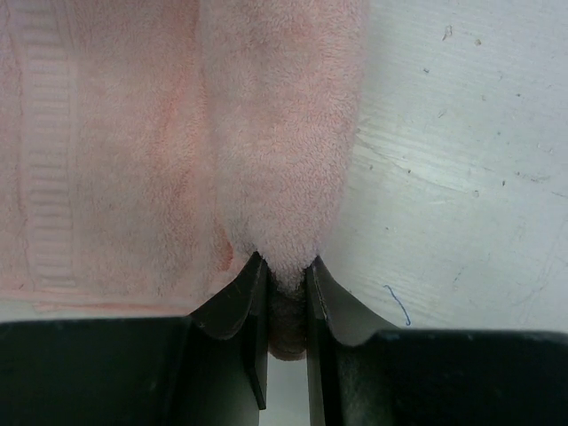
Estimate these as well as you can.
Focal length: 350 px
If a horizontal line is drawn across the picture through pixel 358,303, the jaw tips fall above it.
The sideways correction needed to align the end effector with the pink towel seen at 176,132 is 5.2 cm to the left.
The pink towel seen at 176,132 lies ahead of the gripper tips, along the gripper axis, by 5.2 cm.
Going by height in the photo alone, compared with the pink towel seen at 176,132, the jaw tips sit lower.
